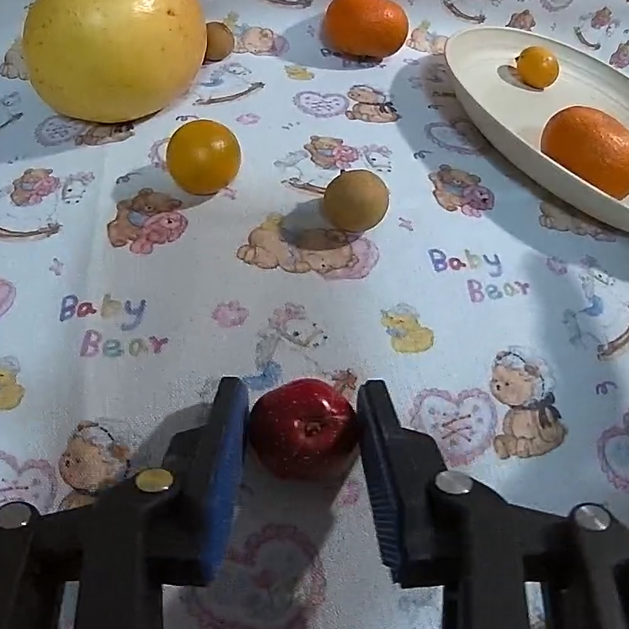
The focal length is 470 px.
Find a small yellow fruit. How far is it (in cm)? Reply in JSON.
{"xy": [203, 157], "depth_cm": 16.5}
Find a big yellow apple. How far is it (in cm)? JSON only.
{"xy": [114, 35], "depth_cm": 15.9}
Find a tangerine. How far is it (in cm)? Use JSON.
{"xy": [364, 22], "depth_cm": 23.6}
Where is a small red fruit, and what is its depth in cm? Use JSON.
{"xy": [304, 427], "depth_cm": 10.8}
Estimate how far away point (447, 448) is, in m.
0.125
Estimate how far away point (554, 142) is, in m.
0.181
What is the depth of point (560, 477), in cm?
11.9
